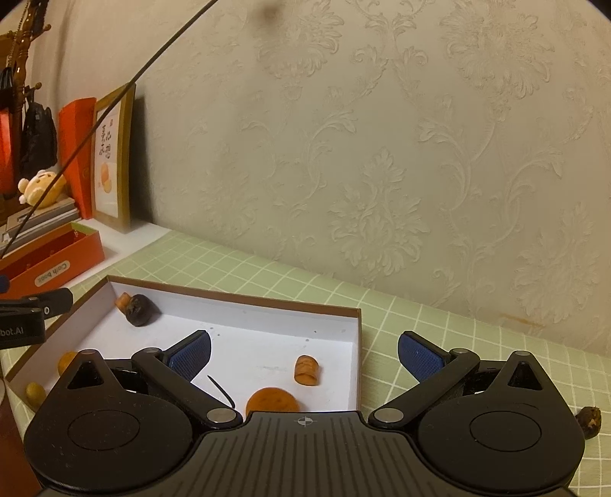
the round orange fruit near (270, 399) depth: 19.3 centimetres.
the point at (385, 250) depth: 37.9 centimetres.
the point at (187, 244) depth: 49.0 centimetres.
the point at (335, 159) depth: 35.9 centimetres.
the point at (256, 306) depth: 29.5 centimetres.
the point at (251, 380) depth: 24.9 centimetres.
